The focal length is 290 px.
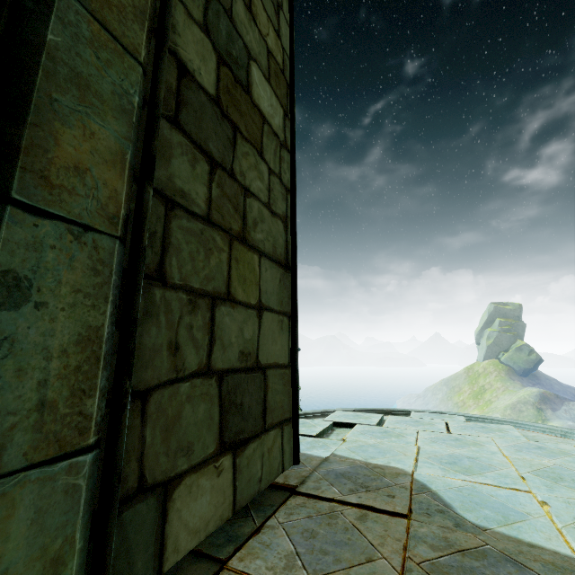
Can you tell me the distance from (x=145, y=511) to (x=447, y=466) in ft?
9.47

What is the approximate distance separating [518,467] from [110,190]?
13.6 feet

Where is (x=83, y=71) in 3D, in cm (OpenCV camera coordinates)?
(-87, -92, 122)

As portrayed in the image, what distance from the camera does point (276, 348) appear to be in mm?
2656

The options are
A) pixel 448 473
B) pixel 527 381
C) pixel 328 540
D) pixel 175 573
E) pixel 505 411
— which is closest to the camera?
pixel 175 573

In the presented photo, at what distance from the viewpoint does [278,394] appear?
2.61 meters

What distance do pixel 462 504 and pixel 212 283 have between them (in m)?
2.50

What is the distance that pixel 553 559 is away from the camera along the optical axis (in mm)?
1578

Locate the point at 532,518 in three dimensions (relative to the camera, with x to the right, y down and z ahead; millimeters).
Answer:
(1720, 1625, 2020)

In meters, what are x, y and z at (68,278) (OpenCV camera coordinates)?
(-0.83, -0.03, 1.09)

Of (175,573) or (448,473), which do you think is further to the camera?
(448,473)

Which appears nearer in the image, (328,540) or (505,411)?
(328,540)

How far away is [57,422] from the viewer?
39.9 inches

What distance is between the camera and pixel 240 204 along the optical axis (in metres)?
2.33

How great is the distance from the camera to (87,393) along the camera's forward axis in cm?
111

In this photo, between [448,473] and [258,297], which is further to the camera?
[448,473]

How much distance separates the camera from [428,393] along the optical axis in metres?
70.5

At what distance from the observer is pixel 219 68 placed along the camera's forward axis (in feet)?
7.43

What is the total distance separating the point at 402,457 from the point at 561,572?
1.71 meters

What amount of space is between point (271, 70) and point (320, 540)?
4.22 m

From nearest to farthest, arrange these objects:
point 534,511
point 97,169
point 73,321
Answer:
point 73,321
point 97,169
point 534,511

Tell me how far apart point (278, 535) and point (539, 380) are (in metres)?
78.3

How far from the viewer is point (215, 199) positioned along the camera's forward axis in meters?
2.04
